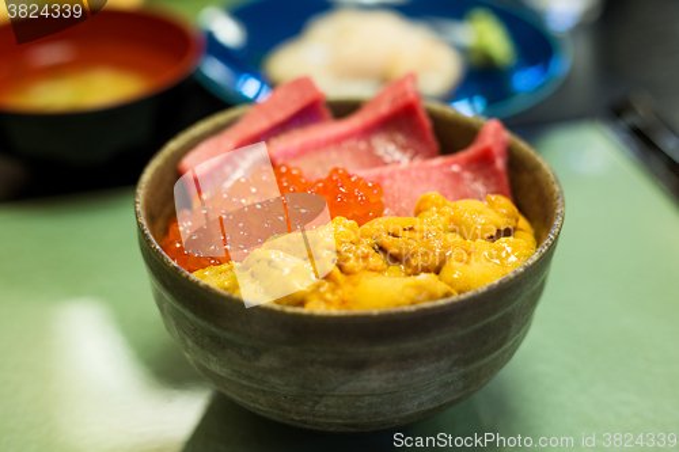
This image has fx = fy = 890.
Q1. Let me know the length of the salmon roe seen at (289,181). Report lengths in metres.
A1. 0.070 m

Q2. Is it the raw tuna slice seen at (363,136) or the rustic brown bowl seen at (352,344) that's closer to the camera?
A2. the rustic brown bowl

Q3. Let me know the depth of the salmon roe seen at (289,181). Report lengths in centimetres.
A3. 29.5 cm

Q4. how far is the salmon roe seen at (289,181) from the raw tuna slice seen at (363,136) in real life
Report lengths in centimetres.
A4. 5.3 cm

